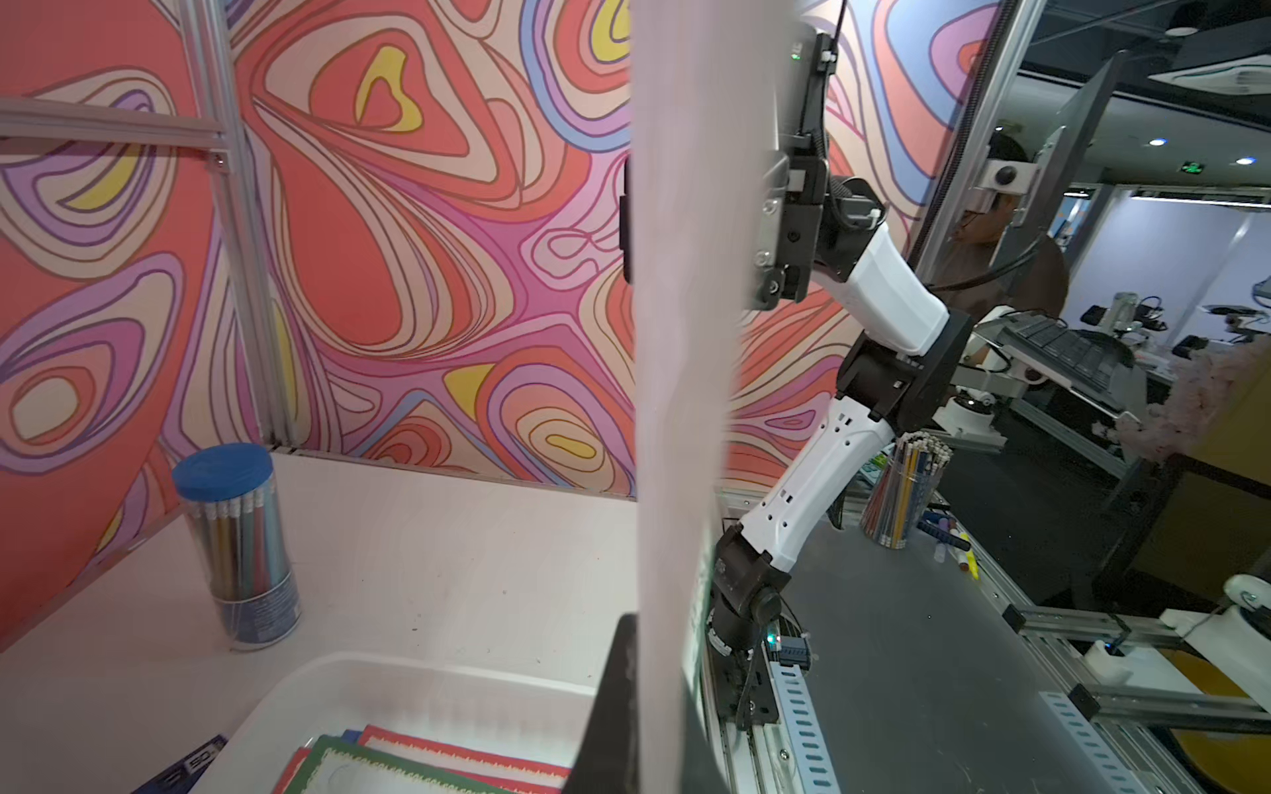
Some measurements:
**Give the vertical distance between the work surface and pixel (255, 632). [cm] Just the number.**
2

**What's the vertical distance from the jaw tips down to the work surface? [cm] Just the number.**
41

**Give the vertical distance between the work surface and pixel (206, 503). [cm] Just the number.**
18

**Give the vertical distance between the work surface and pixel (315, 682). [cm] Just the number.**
5

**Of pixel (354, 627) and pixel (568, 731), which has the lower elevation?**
pixel (354, 627)

